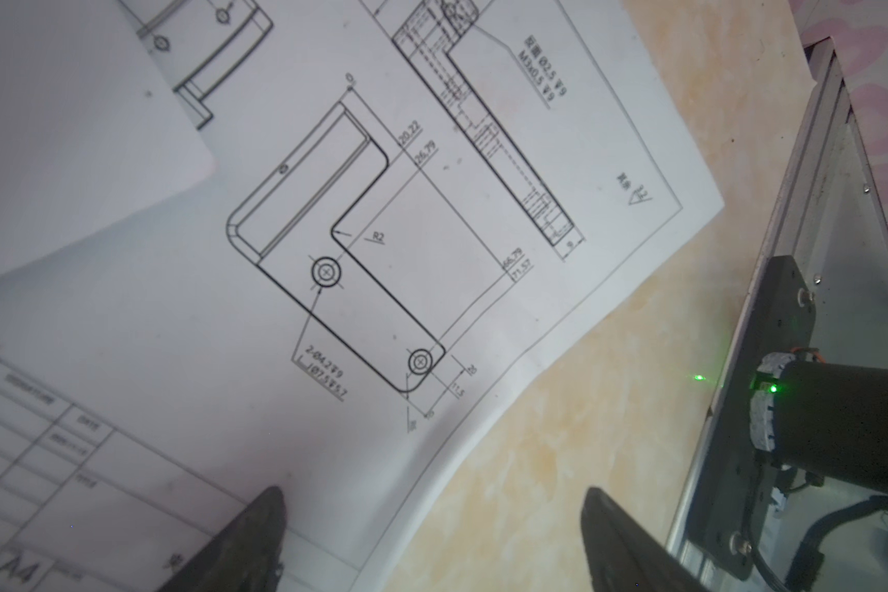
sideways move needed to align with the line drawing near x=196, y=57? Left: 5.2 cm.
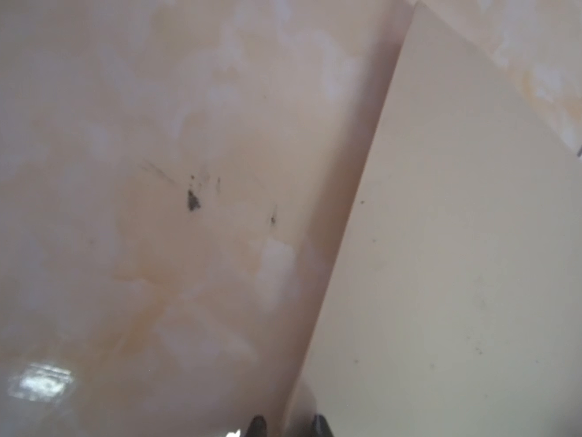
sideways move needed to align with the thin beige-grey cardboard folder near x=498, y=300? Right: 9.1 cm.
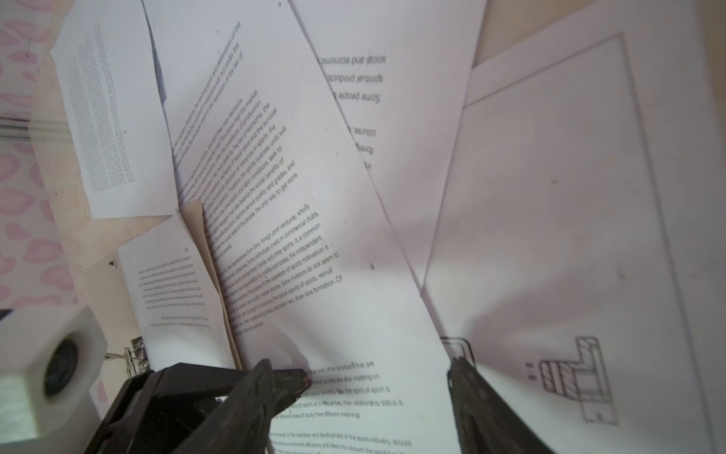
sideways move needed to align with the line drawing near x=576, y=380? Right: 7.2 cm.
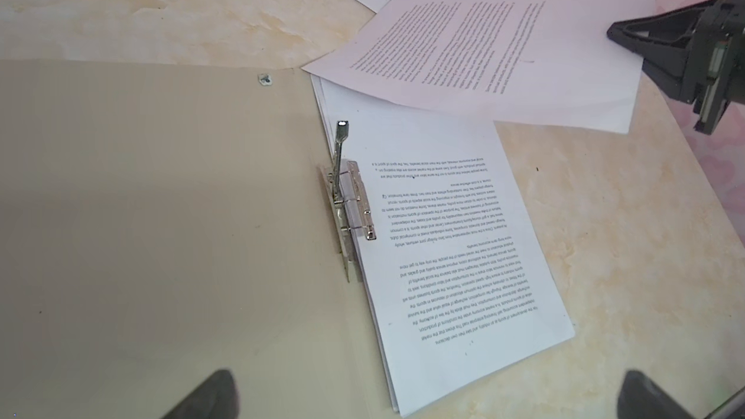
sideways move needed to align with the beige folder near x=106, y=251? Left: 20.9 cm.
